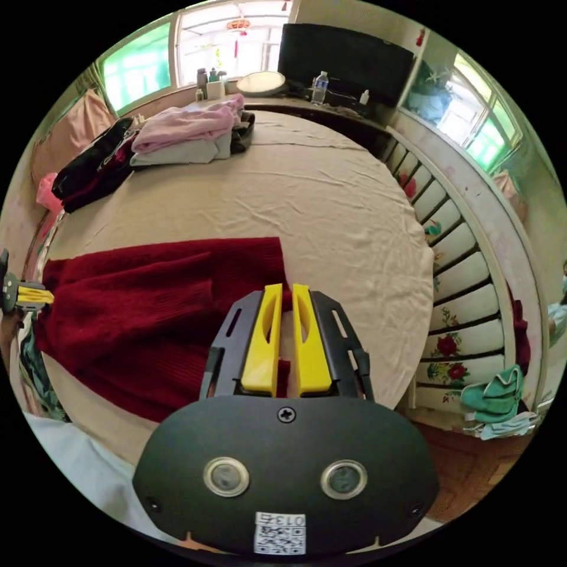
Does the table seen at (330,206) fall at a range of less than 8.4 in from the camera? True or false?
False
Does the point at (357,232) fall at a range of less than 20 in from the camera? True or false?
True
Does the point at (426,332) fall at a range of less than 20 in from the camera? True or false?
True
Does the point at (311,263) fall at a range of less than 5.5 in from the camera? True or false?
False
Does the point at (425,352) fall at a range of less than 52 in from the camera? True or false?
True
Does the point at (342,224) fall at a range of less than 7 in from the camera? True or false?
False
